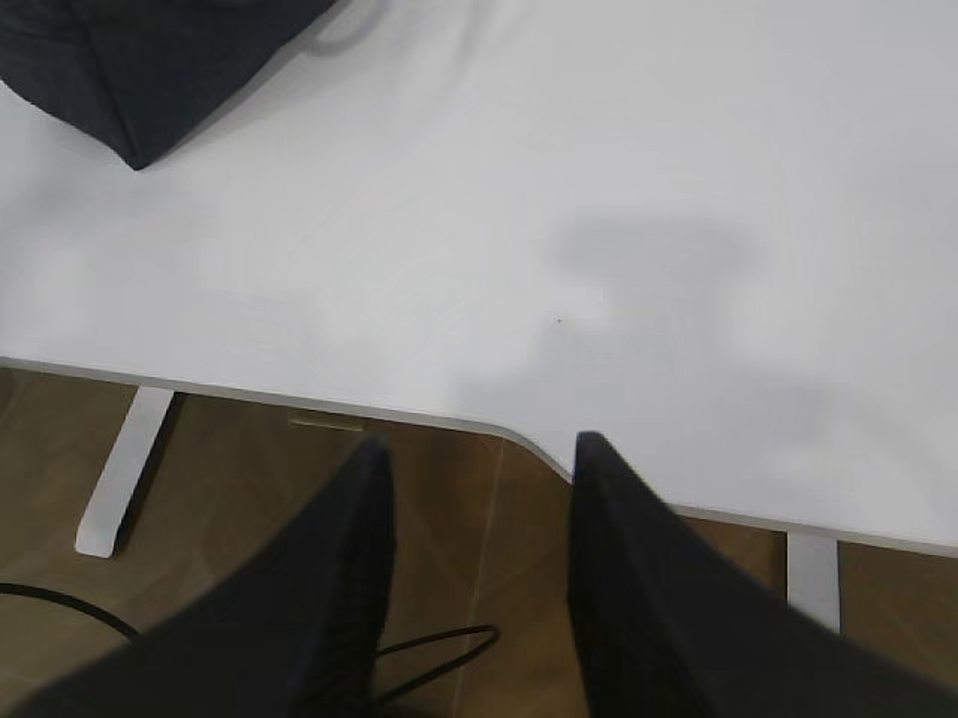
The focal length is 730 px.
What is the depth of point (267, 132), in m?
0.45
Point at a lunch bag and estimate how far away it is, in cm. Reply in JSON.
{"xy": [148, 62], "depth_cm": 40.0}
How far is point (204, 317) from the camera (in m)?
0.39
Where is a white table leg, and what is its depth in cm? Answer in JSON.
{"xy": [127, 471], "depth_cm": 117.3}
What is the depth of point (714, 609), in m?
0.07
